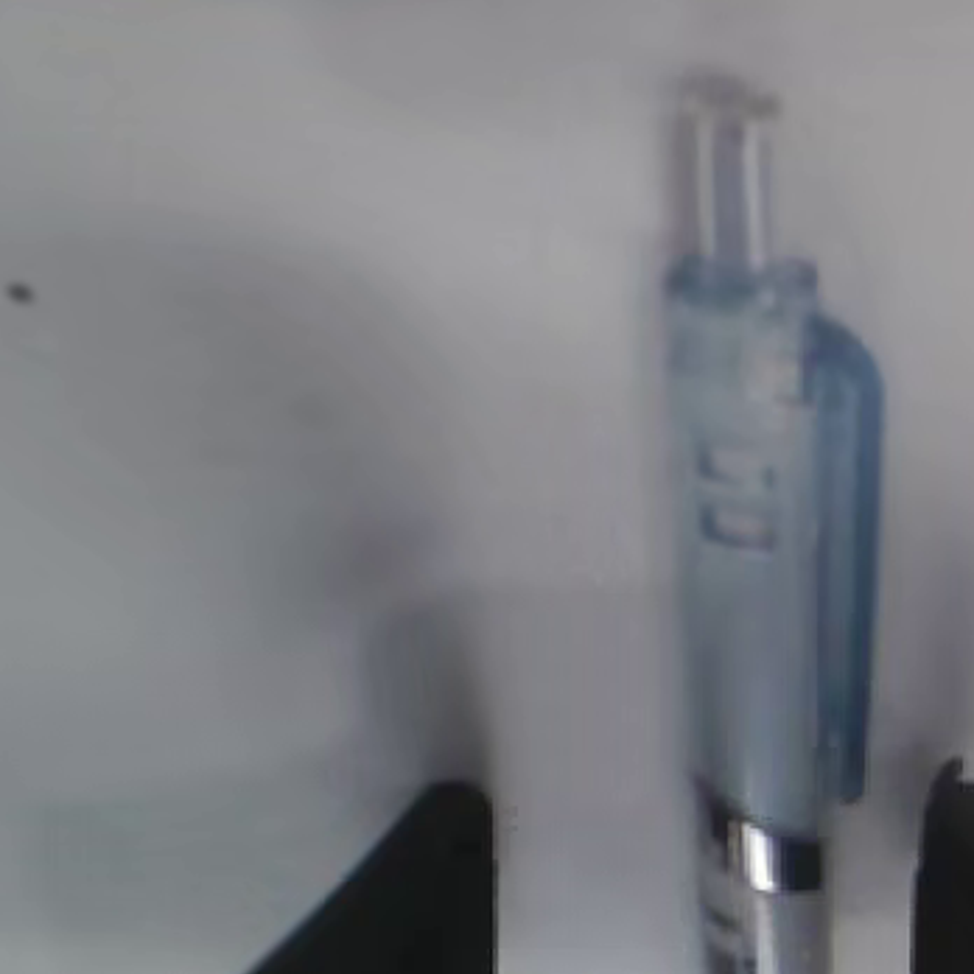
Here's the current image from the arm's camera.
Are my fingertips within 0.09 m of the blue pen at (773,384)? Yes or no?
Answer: Yes
